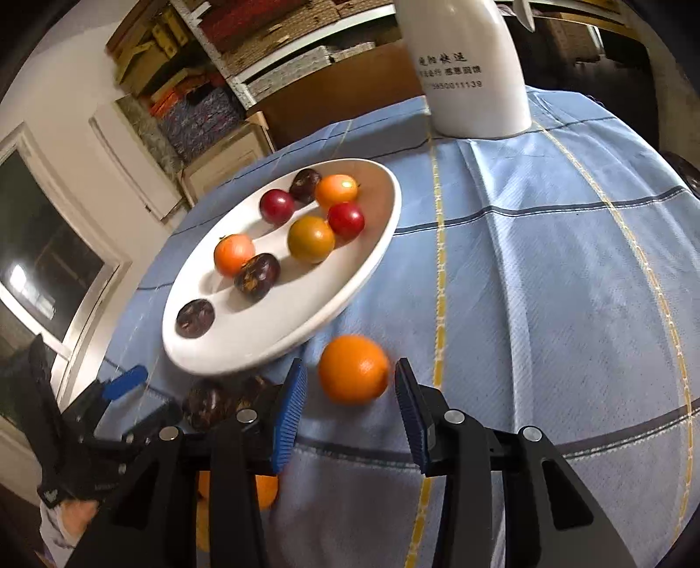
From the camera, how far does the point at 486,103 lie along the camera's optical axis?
21.3 centimetres

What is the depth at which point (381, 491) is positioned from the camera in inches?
4.15

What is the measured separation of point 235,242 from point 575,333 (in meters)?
0.273

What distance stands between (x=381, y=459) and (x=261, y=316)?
140 mm

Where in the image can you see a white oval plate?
(372, 244)

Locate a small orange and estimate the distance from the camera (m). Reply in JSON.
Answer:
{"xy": [353, 369], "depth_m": 0.111}

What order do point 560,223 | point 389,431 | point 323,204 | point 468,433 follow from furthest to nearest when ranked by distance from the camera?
point 323,204 → point 560,223 → point 389,431 → point 468,433

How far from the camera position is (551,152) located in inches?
7.59

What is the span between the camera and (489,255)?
0.160m

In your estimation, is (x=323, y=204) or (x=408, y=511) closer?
(x=408, y=511)

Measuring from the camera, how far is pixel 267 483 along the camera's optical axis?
4.44 inches

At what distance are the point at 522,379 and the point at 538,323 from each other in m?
0.033

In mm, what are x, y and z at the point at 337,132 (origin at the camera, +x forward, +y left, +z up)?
(467, 30, 332)

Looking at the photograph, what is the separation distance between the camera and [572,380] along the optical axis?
95 mm

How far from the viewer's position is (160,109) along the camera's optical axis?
960 mm

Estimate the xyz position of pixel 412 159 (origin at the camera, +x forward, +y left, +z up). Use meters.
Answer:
(0.279, -0.070, 0.161)

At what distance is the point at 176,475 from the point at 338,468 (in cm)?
9.4

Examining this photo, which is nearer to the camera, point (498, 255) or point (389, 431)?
point (389, 431)

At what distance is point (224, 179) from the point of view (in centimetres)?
116.9

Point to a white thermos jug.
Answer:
(470, 70)
